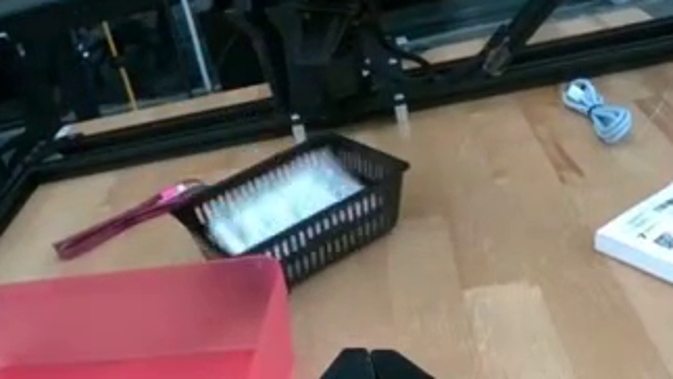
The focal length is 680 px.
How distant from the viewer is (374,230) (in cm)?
51.1

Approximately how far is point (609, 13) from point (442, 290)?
1.610 ft

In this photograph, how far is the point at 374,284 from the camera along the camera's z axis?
472mm

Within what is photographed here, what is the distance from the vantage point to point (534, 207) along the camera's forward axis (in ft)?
1.704

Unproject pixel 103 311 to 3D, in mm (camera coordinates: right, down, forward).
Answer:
(-156, 81, 434)

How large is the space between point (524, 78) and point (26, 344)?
52.3cm

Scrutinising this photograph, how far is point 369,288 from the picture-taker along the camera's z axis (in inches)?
18.53

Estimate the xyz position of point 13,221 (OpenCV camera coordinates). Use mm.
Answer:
(-335, 33, 680)

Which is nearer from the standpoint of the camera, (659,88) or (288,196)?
(288,196)

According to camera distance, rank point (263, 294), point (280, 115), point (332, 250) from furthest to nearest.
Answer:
point (280, 115) > point (332, 250) > point (263, 294)

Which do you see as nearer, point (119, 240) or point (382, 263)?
point (382, 263)

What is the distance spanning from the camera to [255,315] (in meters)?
0.422

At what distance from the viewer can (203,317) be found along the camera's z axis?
1.402 ft

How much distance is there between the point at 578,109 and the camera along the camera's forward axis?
25.10 inches

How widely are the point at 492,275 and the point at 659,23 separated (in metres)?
0.425

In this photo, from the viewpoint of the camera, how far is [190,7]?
1003mm

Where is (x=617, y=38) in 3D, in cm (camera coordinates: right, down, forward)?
(28.9, -15.4, 73.4)

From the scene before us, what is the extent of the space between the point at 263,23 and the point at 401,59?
271 millimetres

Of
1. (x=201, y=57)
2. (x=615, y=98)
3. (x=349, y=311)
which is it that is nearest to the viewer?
(x=349, y=311)

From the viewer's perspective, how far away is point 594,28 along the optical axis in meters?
0.769

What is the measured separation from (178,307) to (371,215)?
15.9 cm

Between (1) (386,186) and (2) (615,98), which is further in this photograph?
(2) (615,98)

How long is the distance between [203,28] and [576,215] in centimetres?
69.8
